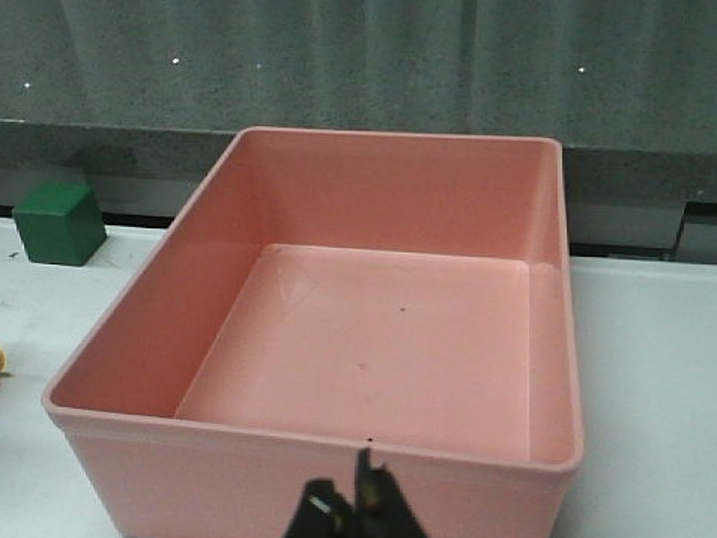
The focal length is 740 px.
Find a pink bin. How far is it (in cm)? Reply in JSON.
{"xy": [350, 292], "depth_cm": 56.7}
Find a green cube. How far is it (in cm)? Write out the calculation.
Pixel: (60, 224)
Opposite edges: (60, 184), (60, 263)
Apparent size = 263 − 184 = 79 px
True size ≈ 6.6 cm
Distance = focal length × true size / apparent size = 740 × 6.6 / 79 = 61.8 cm
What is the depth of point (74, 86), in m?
0.681
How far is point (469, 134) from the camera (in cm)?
57.7
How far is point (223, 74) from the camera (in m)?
0.692
